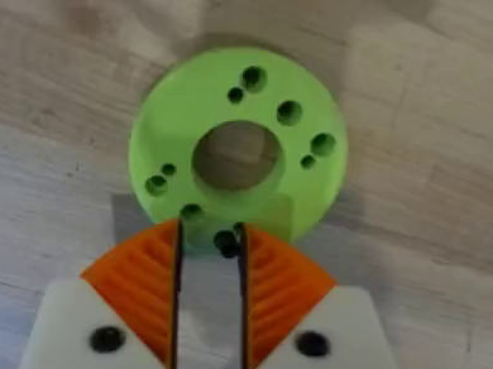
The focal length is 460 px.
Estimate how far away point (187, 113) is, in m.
0.184
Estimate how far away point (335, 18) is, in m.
0.183
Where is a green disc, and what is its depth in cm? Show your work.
Position in the image: (240, 84)
Opposite edges: (130, 159), (346, 134)
Size in the image = √((346 - 130)² + (159 - 134)²) = 217 px
Actual size ≈ 9.1 cm
Distance = focal length · actual size / size in the image = 460 · 9.1 / 217 = 19.3 cm
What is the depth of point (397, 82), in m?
0.194
